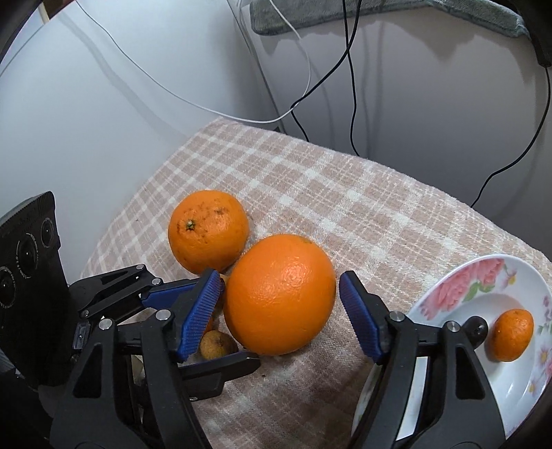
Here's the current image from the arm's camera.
Query: Could you check which is nearer to the camera, the spot at (424,95) or the spot at (378,232)?
1) the spot at (378,232)
2) the spot at (424,95)
Result: 1) the spot at (378,232)
Query: camera to the spot at (205,288) distance pls
1) 9.7 cm
2) 17.6 cm
Result: 1) 9.7 cm
Query: Distance from camera: which is greater, the spot at (354,236) or the spot at (204,335)?
1) the spot at (354,236)
2) the spot at (204,335)
Result: 1) the spot at (354,236)
